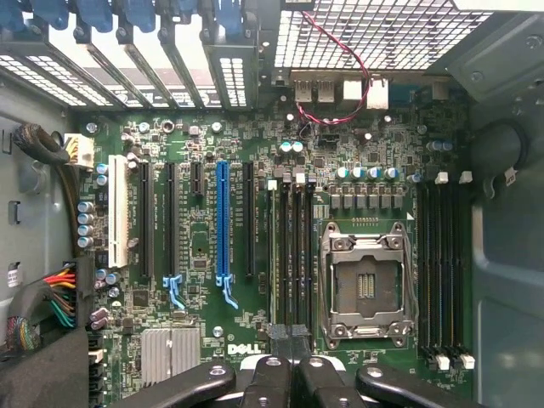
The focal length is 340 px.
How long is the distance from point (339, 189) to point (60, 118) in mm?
226

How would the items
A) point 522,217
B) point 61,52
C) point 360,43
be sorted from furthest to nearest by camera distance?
point 522,217 > point 360,43 > point 61,52

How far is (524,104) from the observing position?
0.223 meters

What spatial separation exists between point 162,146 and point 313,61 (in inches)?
5.29

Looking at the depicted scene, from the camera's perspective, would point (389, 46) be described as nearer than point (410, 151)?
Yes

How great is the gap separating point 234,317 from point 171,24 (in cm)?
21.0

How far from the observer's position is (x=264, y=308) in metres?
0.273

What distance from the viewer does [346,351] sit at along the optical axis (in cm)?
27.5

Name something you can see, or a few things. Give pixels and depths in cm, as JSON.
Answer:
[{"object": "CPU socket", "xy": [368, 286], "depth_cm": 27.5}]

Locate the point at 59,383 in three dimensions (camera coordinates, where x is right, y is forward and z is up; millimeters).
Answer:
(-133, 207, -110)

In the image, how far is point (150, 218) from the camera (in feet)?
0.863

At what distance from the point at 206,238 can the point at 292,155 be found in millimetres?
98

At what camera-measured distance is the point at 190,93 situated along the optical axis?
0.770 feet

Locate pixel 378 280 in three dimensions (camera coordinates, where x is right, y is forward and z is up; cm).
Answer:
(8.8, 27.4, -6.0)

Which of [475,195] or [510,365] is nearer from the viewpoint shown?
[510,365]

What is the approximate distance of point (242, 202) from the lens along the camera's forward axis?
0.266 meters

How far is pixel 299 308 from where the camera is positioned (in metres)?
0.270

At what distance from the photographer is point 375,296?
274mm
